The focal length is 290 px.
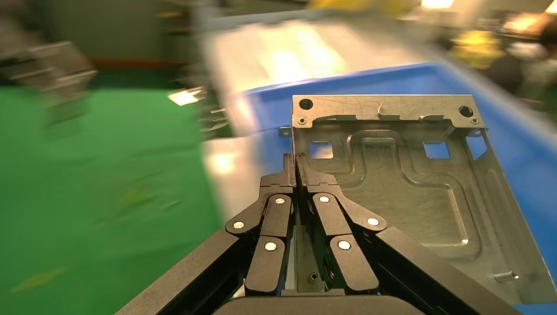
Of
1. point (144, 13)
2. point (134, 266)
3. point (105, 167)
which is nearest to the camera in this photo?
point (134, 266)

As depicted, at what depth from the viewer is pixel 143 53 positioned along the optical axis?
6.905 feet

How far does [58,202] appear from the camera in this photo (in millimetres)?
528

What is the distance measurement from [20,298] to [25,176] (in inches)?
9.43

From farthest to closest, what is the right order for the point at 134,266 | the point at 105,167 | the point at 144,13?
the point at 144,13, the point at 105,167, the point at 134,266

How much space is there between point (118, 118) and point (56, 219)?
0.281 meters

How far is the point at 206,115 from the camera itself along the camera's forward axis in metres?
0.770

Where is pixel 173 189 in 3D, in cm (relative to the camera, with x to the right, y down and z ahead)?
(-22.2, 6.1, 59.5)

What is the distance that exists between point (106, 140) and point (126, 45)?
5.727ft

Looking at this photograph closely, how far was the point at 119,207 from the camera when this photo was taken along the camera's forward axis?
1.787 feet

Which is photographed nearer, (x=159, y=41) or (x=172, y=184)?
(x=172, y=184)

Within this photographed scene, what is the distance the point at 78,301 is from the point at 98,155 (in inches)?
11.90

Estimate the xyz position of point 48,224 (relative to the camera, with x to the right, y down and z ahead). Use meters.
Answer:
(-0.407, 0.113, 0.498)

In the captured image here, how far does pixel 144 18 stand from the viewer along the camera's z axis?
6.383 feet

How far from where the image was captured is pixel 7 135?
60.0 cm

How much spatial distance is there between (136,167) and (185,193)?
12.4 cm

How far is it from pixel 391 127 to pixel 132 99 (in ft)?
2.410

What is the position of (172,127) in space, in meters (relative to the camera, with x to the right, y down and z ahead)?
(-0.268, -0.082, 0.709)

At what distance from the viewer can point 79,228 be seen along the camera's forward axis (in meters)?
0.504

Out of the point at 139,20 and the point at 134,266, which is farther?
the point at 139,20

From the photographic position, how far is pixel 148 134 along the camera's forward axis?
0.679m

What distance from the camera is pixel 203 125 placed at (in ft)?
2.421

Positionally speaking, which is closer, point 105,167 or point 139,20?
point 105,167
